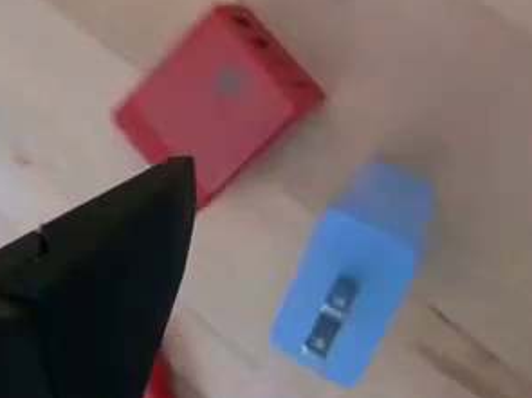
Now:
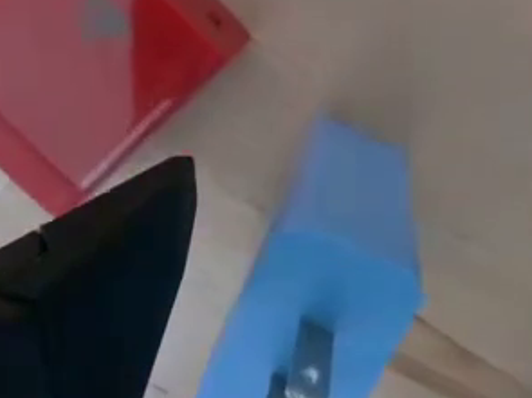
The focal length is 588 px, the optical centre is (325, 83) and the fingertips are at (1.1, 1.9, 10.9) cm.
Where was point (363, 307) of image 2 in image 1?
[380, 273]
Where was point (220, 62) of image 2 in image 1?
[300, 113]
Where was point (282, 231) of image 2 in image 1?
[328, 220]
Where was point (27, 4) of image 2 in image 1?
[186, 72]
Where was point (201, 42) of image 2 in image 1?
[288, 99]
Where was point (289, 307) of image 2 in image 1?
[331, 270]
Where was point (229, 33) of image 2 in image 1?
[308, 93]
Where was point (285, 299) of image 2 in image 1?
[328, 265]
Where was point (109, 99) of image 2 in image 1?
[228, 136]
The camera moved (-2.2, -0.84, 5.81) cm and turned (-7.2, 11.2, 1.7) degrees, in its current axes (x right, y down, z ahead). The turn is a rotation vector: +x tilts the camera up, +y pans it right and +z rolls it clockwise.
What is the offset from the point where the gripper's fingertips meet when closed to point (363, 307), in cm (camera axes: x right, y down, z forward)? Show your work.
In image 1: (380, 273)
Lens distortion: small
Without the rotation = (380, 273) rotated by (7.2, -11.2, -1.7) degrees = (269, 194)
Shift in y = 194 - 307 = -113 px
Pixels from centre = 194 - 83 = 111 px
Depth = (focal length × move down - pixels from centre × move ahead) / shift = (588 × (-0.84) - 111 × 5.81) / (-113) = (-493.92 - 644.91) / (-113) = -1138.83 / (-113) = 10.1 cm
Right of the camera = (x - centre x) × depth / focal length = (363 - 325) × 10.1 / 588 = 0.7 cm
Down from the camera = (y - centre y) × depth / focal length = (307 - 83) × 10.1 / 588 = 3.8 cm
Offset = (right, down, depth) - fingertips = (0.7, 3.8, 10.1) - (1.1, 1.9, 10.9) = (-0.4, 1.9, -0.8) cm
Is that point where the fingertips would close? maybe
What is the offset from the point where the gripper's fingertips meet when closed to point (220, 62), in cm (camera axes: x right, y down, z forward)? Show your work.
In image 1: (300, 113)
Lens distortion: small
Without the rotation = (300, 113) rotated by (7.2, -11.2, -1.7) degrees = (182, 41)
Shift in x = 182 - 220 = -38 px
Pixels from centre = 182 - 325 = -143 px
Depth = (focal length × move right - pixels from centre × move ahead) / shift = (588 × (-2.2) - (-143) × 5.81) / (-38) = (-1293.6 - (-830.83)) / (-38) = -462.77 / (-38) = 12.2 cm
Right of the camera = (x - centre x) × depth / focal length = (220 - 325) × 12.2 / 588 = -2.2 cm
Down from the camera = (y - centre y) × depth / focal length = (62 - 83) × 12.2 / 588 = -0.4 cm
Offset = (right, down, depth) - fingertips = (-2.2, -0.4, 12.2) - (1.1, 1.9, 10.9) = (-3.3, -2.3, 1.3) cm
Is that point where the fingertips would close? no
